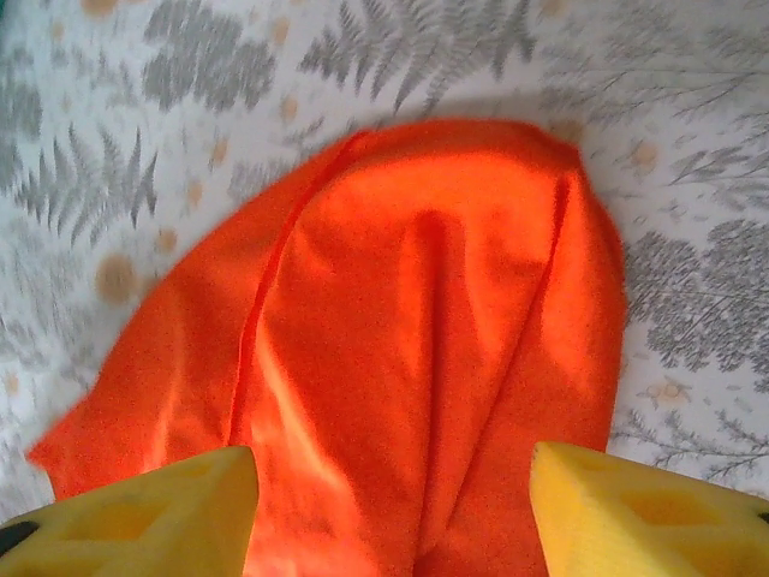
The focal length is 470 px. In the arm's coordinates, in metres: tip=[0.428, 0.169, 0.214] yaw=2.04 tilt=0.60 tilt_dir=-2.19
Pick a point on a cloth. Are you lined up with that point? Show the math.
Cloth: at (404, 317)
Where the gripper would land if it went straight down: (481, 381)
Error right in the image ≈ -0.039 m
Error up in the image ≈ 0.033 m
Image right, in the arm's axes = (cos(yaw), sin(yaw)) = (cos(2.04), sin(2.04)) = (-0.452, 0.892)
Image up, in the arm's axes = (-sin(yaw), cos(yaw)) = (-0.892, -0.452)
Move = error right × image right + error up × image up = -0.039 × (-0.452, 0.892) + 0.033 × (-0.892, -0.452) = (-0.012, -0.050) m
New position = tip + move = (0.428, 0.169) + (-0.012, -0.050) = (0.416, 0.119) m
Length of the move = √((-0.012)² + (-0.050)²) = 0.051 m
Lined up (within 0.02 m)? 0.051 ≥ 0.02, so no
